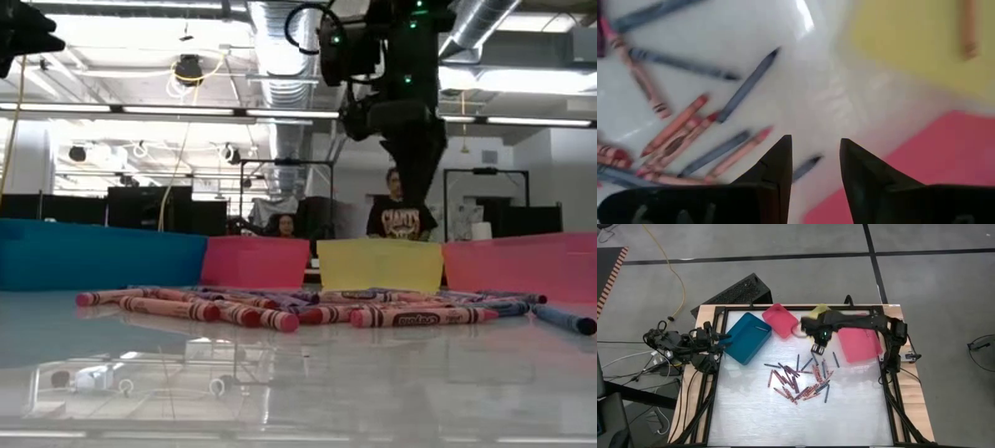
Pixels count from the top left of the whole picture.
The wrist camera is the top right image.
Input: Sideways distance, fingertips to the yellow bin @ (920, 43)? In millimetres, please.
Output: Right by 106 mm
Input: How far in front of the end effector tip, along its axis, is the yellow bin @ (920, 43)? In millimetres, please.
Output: About 104 mm
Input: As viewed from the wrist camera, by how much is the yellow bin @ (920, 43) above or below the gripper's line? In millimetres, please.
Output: Up by 50 mm
